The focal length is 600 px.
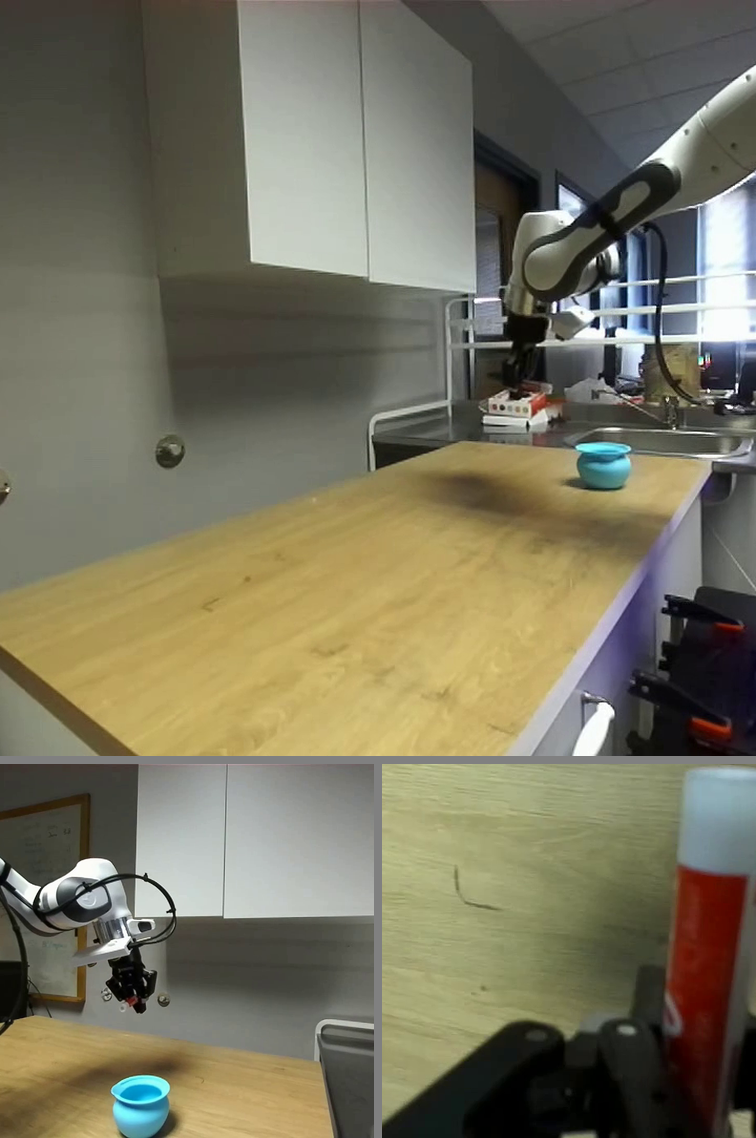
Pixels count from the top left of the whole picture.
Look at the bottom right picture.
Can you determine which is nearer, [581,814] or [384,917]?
[581,814]

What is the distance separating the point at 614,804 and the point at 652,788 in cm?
2.2

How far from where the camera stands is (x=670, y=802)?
0.319 meters

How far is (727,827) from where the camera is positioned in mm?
112

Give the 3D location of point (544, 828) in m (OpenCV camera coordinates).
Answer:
(-0.014, -0.069, 0.341)

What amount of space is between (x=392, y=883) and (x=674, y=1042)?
0.290 meters

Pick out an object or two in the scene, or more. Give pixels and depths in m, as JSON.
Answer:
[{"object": "marker", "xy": [716, 934], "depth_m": 0.120}]

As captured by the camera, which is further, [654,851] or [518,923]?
[518,923]

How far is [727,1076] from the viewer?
0.136m

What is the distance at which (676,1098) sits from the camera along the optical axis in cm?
10.0

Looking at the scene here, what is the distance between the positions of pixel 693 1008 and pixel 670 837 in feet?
0.712

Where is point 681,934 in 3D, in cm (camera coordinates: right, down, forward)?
(2.3, -0.3, 12.4)

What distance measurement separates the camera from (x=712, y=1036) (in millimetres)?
130

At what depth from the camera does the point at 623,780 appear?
12.46 inches

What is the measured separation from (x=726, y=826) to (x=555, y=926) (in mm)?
269

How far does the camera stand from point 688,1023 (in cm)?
13.0

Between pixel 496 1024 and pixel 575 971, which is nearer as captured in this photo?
pixel 575 971

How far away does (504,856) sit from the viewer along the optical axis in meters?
0.356
